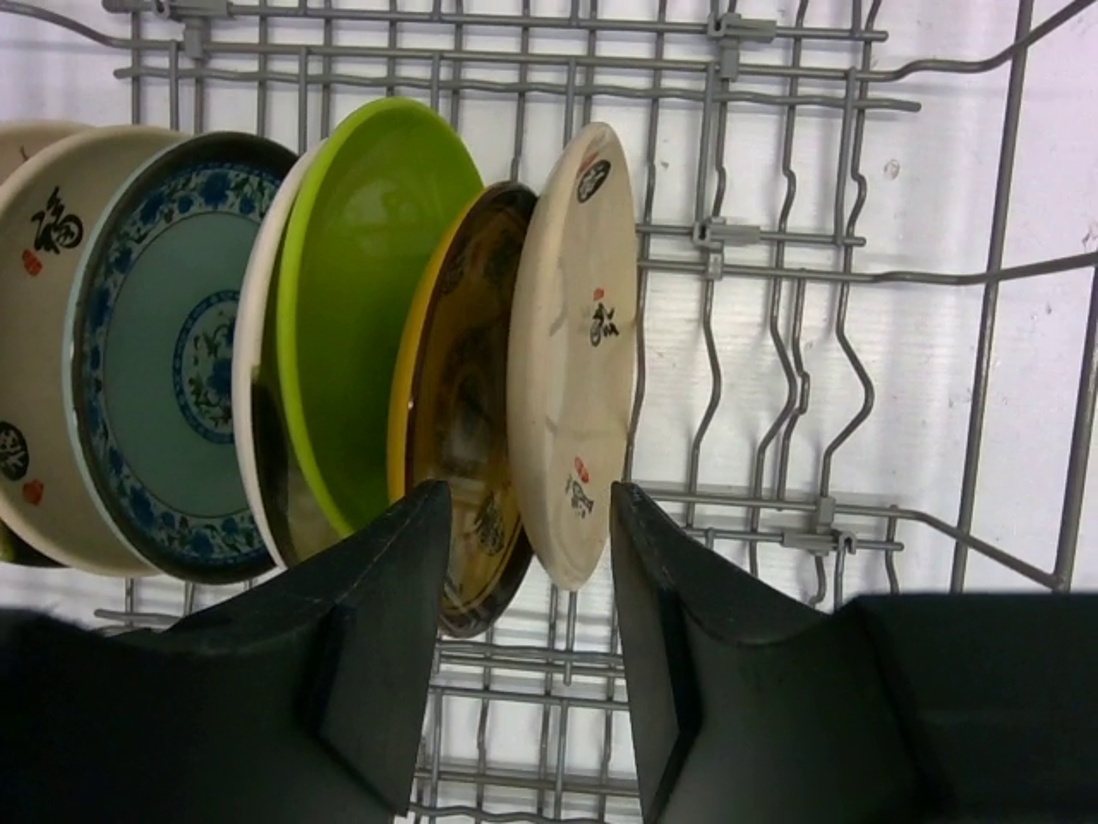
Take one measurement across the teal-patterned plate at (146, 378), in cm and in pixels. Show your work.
Physical size: about 12.3 cm
Edge pixels: (160, 568), (186, 141)
Size in the image = sqrt((186 - 160)^2 + (568 - 141)^2) = 428 px
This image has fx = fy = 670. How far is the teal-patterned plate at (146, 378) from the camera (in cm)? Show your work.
Distance from the camera = focal length * physical size / size in the image = 670 * 12.3 / 428 = 19.3 cm
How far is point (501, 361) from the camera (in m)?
0.249
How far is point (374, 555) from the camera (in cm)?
9.8
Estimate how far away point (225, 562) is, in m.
0.223
